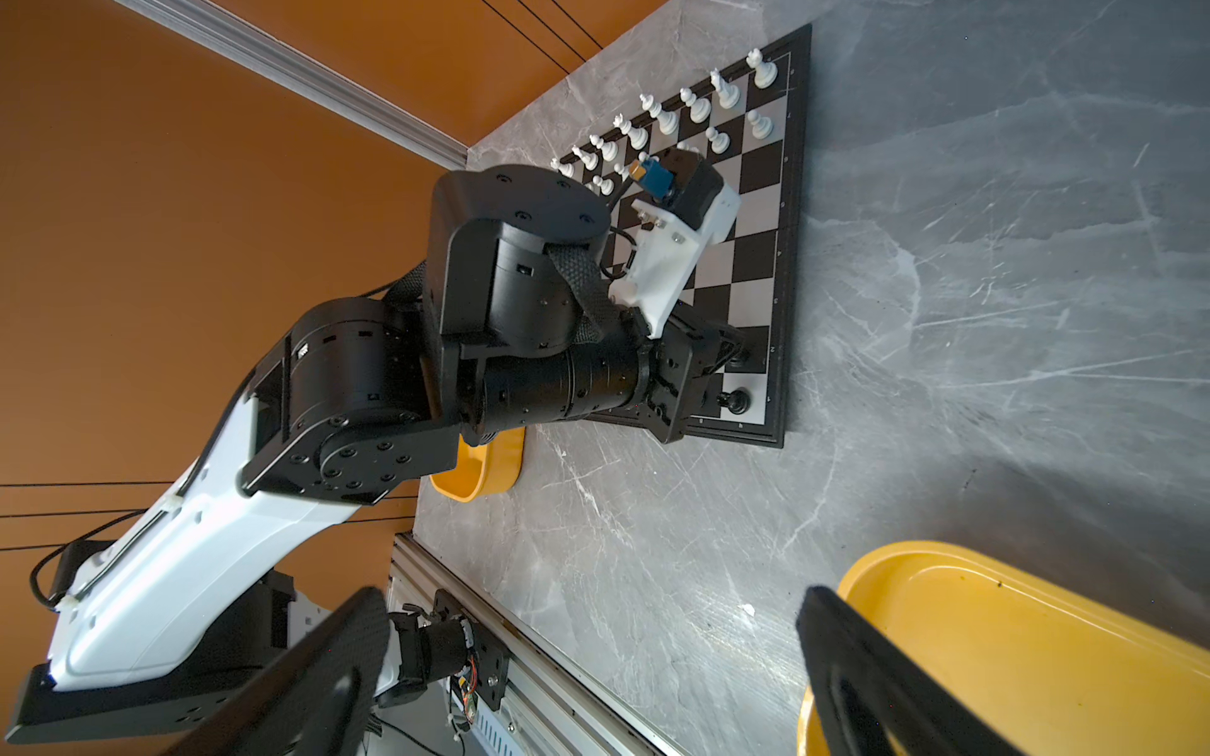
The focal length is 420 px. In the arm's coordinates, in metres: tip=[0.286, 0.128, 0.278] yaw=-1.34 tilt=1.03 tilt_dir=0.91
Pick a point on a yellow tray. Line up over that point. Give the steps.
Yellow tray: pixel (1077, 681)
Going straight down, the gripper lands at: (883, 525)
Error right in the picture ≈ 0.071 m
Error up in the picture ≈ -0.063 m
Picture right, in the arm's axes = (cos(yaw), sin(yaw)) = (cos(-1.34), sin(-1.34)) = (0.229, -0.973)
Picture up, in the arm's axes = (-sin(yaw), cos(yaw)) = (0.973, 0.229)
Move = error right × picture right + error up × picture up = 0.071 × (0.229, -0.973) + (-0.063) × (0.973, 0.229) = (-0.045, -0.084) m
New position = tip + move = (0.286, 0.128) + (-0.045, -0.084) = (0.241, 0.044) m
Distance to move = √((-0.045)² + (-0.084)²) = 0.095 m
Already lined up (within 0.02 m)? 0.095 ≥ 0.02, so no
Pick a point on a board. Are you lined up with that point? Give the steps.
Board: pixel (741, 281)
Going straight down, the gripper lands at: (883, 525)
Error right in the picture ≈ -0.067 m
Error up in the picture ≈ 0.176 m
Picture right, in the arm's axes = (cos(yaw), sin(yaw)) = (cos(-1.34), sin(-1.34)) = (0.229, -0.973)
Picture up, in the arm's axes = (-sin(yaw), cos(yaw)) = (0.973, 0.229)
Move = error right × picture right + error up × picture up = -0.067 × (0.229, -0.973) + 0.176 × (0.973, 0.229) = (0.156, 0.105) m
New position = tip + move = (0.286, 0.128) + (0.156, 0.105) = (0.442, 0.233) m
Distance to move = √(0.156² + 0.105²) = 0.188 m
Lined up (within 0.02 m)? 0.188 ≥ 0.02, so no
